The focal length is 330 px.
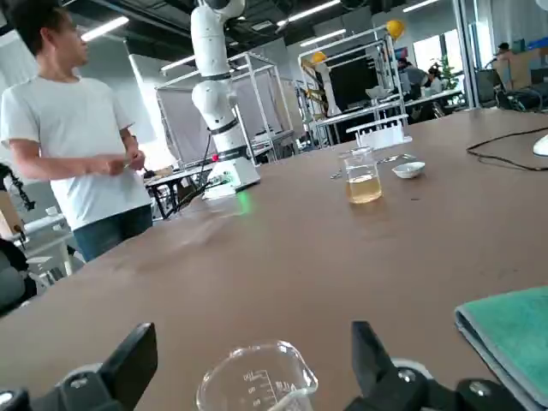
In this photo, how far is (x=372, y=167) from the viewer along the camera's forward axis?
0.641 meters

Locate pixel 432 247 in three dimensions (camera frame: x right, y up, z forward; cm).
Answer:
(19.3, -5.0, 40.5)

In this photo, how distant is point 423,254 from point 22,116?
1357mm

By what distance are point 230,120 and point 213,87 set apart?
123 millimetres

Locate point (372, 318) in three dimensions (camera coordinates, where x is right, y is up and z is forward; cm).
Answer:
(9.1, -10.4, 31.0)

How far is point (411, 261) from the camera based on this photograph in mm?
388

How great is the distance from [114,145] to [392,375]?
1495mm

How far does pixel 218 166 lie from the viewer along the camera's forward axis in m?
1.224

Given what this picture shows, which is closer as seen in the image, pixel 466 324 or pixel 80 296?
pixel 466 324

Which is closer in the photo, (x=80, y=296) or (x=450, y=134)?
(x=80, y=296)

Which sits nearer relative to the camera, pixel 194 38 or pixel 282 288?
pixel 282 288

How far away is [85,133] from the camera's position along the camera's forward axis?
1.284 meters

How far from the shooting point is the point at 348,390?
23.9 centimetres

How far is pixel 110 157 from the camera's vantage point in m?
1.298

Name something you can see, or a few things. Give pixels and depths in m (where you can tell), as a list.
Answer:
- beaker [257,380]
- person [73,137]: 1.255 m

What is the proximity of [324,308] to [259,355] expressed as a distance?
0.505 ft

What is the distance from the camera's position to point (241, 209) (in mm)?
917

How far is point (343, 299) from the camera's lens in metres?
0.353
